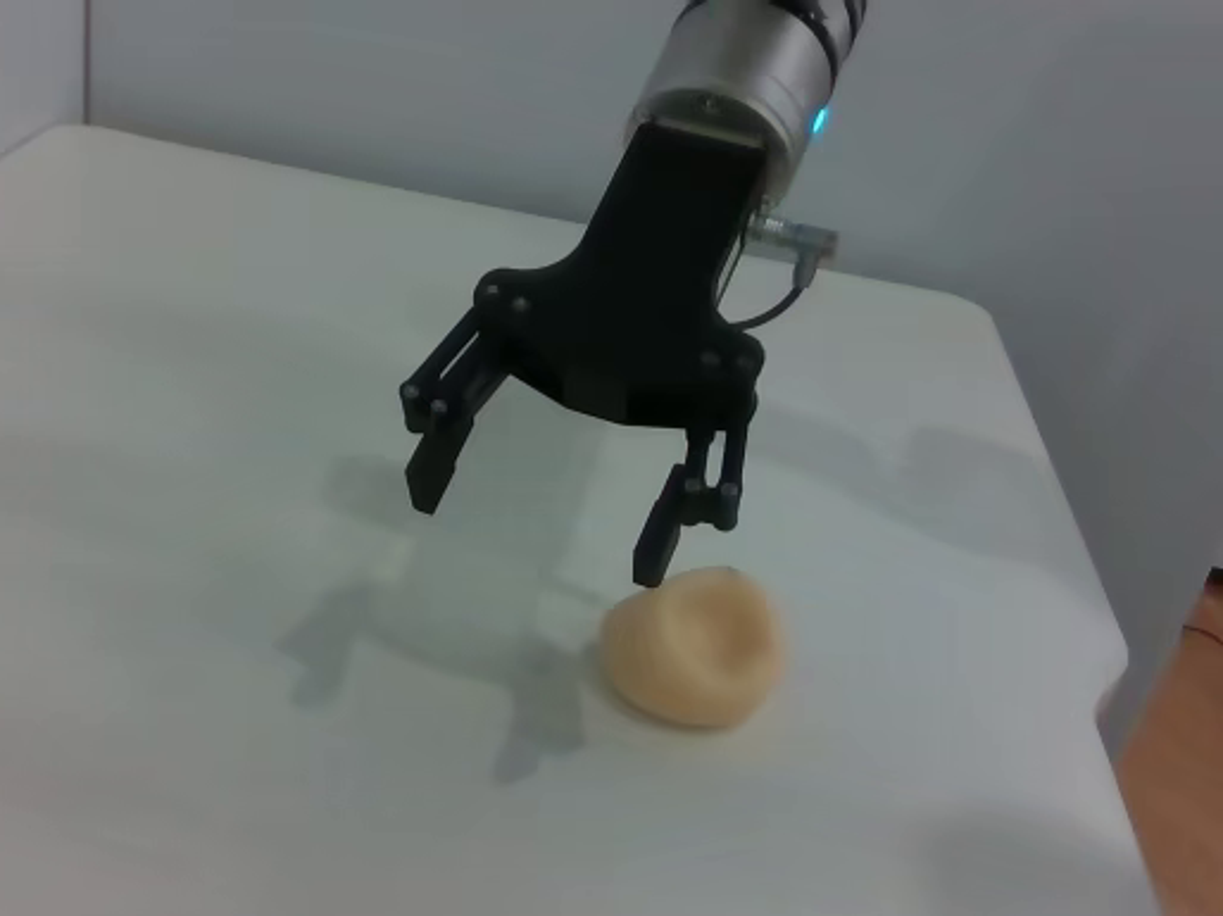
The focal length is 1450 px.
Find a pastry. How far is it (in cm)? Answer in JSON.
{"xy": [693, 650], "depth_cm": 48.6}
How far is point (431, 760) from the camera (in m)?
0.476
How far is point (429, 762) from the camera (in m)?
0.475
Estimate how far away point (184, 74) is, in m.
0.925
